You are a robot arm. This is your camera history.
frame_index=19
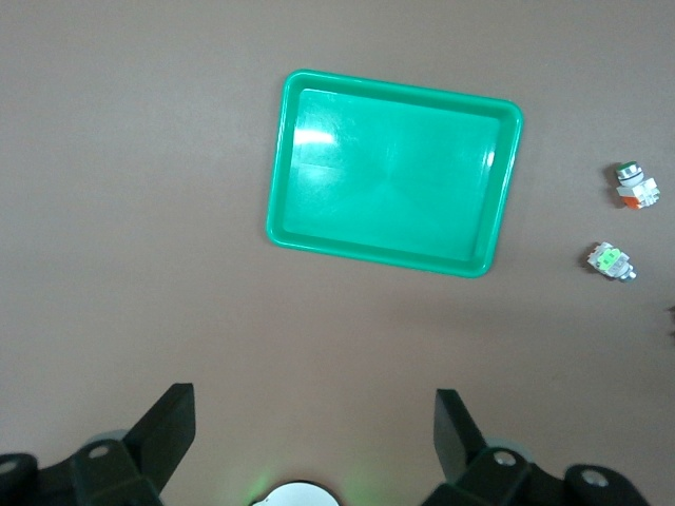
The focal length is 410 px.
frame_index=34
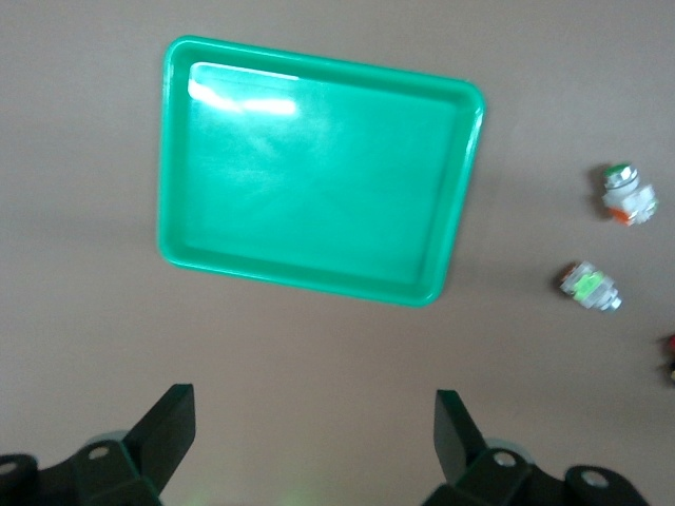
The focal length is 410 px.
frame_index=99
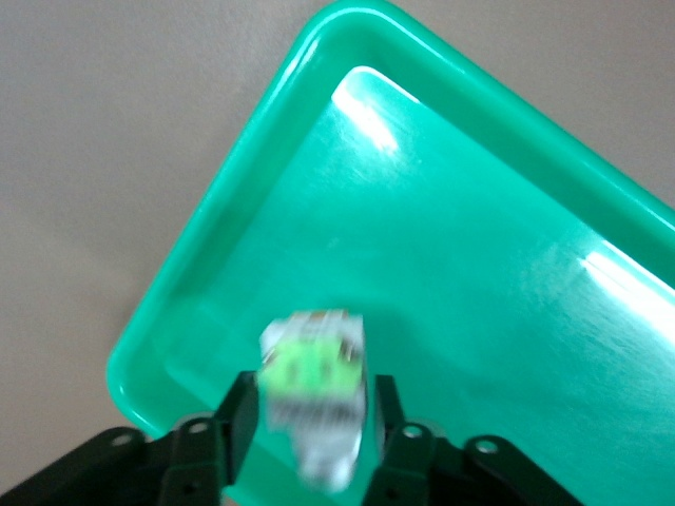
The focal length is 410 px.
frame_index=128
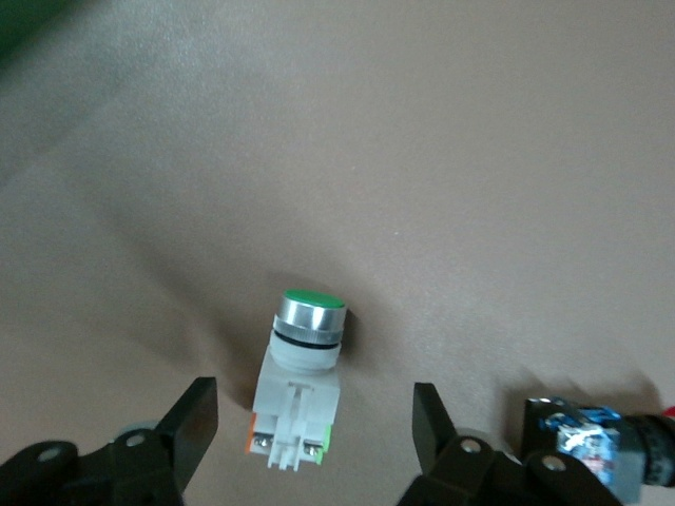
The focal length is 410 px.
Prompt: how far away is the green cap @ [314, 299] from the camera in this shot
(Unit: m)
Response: The range from the camera to the green cap @ [314, 299] is 0.155 m.

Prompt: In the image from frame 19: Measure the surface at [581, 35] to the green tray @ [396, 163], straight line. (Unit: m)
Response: The estimated distance from the green tray @ [396, 163] to the surface at [581, 35] is 0.305 m.

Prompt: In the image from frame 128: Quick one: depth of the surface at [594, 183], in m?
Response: The camera sees the surface at [594, 183] at a depth of 0.183 m.

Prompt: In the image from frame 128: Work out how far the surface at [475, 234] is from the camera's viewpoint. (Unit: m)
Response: The distance from the camera to the surface at [475, 234] is 0.180 m.

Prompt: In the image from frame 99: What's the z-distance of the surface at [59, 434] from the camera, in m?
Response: Measured from the camera, the surface at [59, 434] is 0.275 m away.

